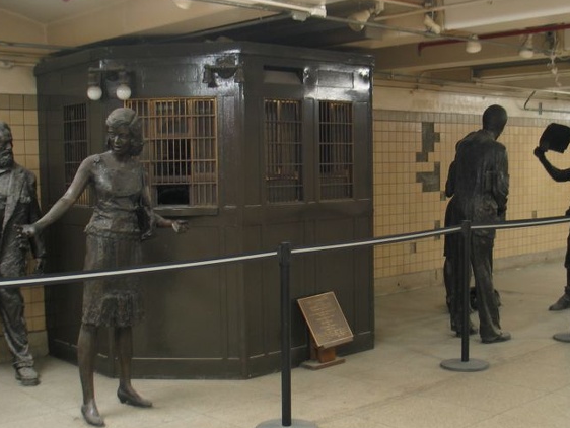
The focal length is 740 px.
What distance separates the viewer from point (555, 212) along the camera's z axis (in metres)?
11.1

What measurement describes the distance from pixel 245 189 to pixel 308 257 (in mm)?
767

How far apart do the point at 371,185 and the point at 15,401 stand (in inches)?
120

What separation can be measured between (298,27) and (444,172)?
370 cm

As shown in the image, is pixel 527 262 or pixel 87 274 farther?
pixel 527 262

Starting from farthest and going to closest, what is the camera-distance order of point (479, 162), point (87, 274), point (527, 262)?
point (527, 262), point (479, 162), point (87, 274)

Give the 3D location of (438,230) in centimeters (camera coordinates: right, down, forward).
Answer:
(103, 11, 500)

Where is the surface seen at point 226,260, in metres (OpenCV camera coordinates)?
(-0.30, 0.24, 3.85)

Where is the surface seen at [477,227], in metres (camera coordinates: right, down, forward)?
(1.35, 0.10, 5.23)

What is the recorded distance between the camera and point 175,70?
5092mm

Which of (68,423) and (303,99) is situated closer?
(68,423)

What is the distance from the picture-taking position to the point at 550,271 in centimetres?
994

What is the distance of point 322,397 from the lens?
4.71m

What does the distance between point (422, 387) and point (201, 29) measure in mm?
3046

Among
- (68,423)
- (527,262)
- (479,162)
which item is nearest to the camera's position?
(68,423)

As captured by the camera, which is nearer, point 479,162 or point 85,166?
point 85,166

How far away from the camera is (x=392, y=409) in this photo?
446 centimetres

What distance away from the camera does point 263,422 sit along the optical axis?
4216 mm

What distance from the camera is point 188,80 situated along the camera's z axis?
509 cm

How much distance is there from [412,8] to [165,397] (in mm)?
3296

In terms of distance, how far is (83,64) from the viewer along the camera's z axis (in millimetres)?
5281

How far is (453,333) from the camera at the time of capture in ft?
21.2

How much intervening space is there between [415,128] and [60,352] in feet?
15.4
